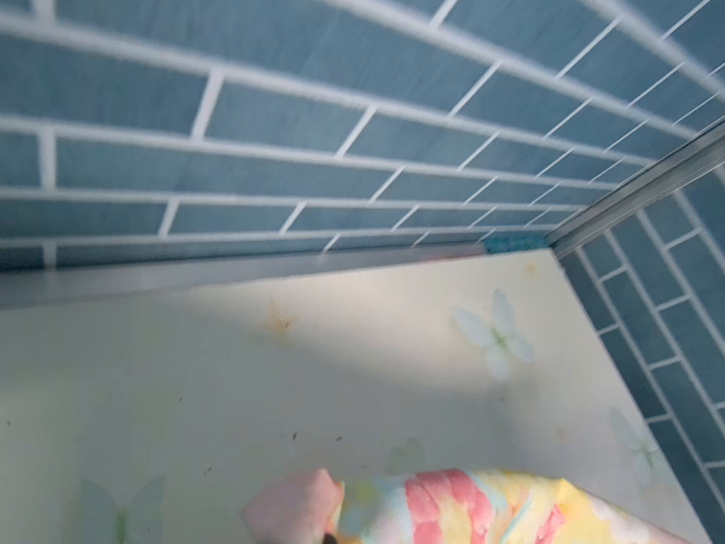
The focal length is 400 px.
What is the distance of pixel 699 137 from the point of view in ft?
1.767

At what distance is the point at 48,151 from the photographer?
16.0cm

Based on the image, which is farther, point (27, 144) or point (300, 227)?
point (300, 227)

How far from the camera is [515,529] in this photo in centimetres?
15.9

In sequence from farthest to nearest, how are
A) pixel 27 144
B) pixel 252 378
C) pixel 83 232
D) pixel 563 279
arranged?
pixel 563 279
pixel 252 378
pixel 83 232
pixel 27 144

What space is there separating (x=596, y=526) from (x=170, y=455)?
0.217 metres

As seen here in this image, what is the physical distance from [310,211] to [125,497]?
212 mm

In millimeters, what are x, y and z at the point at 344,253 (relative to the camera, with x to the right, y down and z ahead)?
(-20, -14, 375)

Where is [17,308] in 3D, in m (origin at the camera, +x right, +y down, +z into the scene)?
(-0.189, 0.018, 0.198)

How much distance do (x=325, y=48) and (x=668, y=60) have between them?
0.979ft

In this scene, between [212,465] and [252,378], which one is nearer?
[212,465]

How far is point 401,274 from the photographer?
1.305ft

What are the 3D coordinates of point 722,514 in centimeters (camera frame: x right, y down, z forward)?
(43.7, 28.0, 53.3)

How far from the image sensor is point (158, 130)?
178 millimetres

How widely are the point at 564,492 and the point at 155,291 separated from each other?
0.243 metres

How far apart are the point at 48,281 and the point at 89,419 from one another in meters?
0.083

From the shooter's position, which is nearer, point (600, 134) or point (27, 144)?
point (27, 144)

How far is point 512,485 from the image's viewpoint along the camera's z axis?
0.159 m

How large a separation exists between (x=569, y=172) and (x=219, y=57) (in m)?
0.419

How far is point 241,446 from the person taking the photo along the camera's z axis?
0.756ft

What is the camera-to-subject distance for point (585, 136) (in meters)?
0.413

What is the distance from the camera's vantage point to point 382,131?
264mm

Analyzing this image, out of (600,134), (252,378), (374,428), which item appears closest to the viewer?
(252,378)
